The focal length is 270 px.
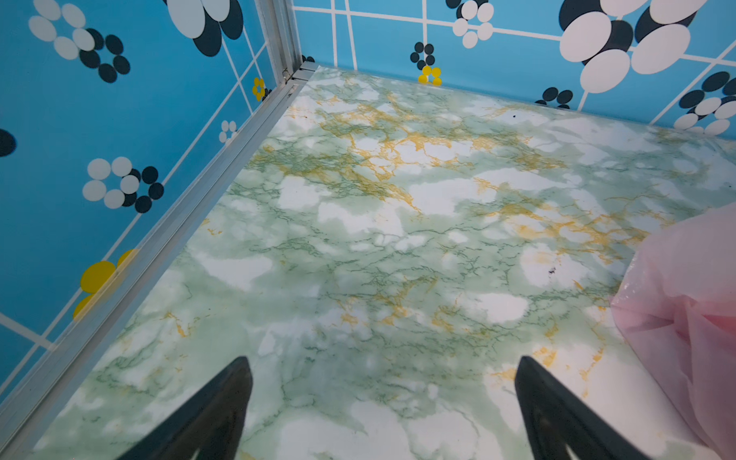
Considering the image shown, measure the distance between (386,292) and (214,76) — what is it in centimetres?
32.7

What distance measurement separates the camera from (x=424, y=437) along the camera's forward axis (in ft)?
0.573

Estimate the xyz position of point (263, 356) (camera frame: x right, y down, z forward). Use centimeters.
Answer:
(-7.3, 8.3, 20.1)

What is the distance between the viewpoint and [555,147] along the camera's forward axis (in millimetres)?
318

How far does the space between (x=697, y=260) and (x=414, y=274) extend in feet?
0.621

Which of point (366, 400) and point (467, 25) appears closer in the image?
point (366, 400)

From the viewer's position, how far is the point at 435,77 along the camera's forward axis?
418mm

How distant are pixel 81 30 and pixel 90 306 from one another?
8.54 inches

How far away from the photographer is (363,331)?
0.208m

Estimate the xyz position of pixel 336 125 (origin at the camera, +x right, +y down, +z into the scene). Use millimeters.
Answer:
(-38, -125, 338)

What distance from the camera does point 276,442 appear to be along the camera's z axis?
6.91 inches

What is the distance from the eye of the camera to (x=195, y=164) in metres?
0.345

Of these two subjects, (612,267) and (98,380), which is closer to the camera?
(98,380)

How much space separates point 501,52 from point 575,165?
18.8 cm

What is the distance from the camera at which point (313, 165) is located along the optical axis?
300 millimetres

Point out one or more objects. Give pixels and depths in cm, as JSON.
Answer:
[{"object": "bag", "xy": [698, 310], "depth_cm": 17.6}]

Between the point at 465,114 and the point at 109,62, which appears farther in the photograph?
the point at 465,114

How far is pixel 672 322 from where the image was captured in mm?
190
